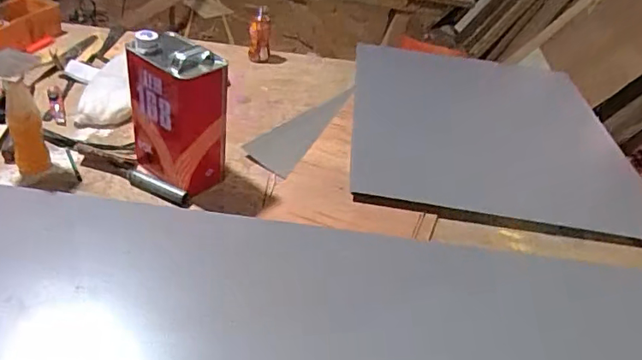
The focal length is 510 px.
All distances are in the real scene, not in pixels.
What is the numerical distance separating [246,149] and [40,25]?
0.89 metres

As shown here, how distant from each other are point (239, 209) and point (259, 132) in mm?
315

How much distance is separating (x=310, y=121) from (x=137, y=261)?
1.704ft

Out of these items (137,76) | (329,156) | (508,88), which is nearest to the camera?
(137,76)

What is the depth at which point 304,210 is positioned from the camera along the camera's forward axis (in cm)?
92.8

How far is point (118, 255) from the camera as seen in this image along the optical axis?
869 millimetres

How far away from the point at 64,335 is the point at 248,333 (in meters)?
0.33

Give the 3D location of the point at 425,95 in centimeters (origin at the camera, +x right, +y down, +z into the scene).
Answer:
(33.9, -27.8, 177.0)

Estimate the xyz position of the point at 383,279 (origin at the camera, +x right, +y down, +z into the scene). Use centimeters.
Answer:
(10.1, 16.7, 86.5)

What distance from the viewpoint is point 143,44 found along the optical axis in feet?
2.88

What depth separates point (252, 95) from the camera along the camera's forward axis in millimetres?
1299

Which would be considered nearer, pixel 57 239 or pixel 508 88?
pixel 57 239

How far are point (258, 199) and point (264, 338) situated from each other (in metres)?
0.25

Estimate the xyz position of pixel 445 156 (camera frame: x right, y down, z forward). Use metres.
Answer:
(0.437, -0.082, 1.911)

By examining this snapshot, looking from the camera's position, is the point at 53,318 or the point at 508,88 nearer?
the point at 53,318

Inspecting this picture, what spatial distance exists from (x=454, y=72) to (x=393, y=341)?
1.11 m

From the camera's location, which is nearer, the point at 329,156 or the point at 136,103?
the point at 136,103

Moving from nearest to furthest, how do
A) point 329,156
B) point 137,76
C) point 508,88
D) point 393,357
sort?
1. point 393,357
2. point 137,76
3. point 329,156
4. point 508,88

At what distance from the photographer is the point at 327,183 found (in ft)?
3.43

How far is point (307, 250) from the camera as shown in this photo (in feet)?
2.92

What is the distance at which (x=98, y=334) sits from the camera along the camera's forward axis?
85.0 centimetres

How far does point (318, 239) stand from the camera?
892 mm

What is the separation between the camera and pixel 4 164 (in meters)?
0.93
